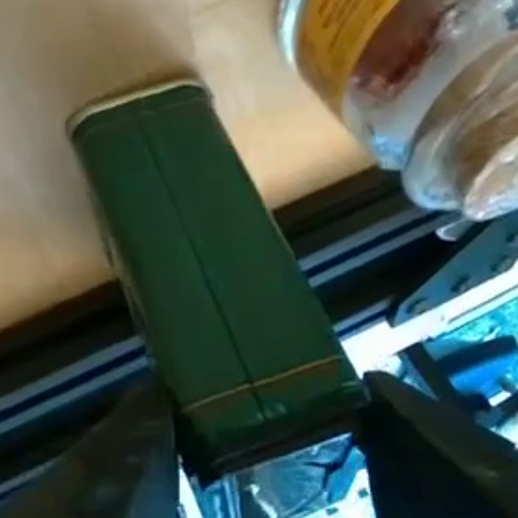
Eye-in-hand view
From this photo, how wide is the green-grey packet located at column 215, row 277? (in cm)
Best guess: 3.0 cm.
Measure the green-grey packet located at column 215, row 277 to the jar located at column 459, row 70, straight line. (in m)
Just about 0.055 m.
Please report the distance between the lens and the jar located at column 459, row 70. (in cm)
Somewhere near 10.5 cm.
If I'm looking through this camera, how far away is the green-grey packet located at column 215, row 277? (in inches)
Roughly 4.2 in.
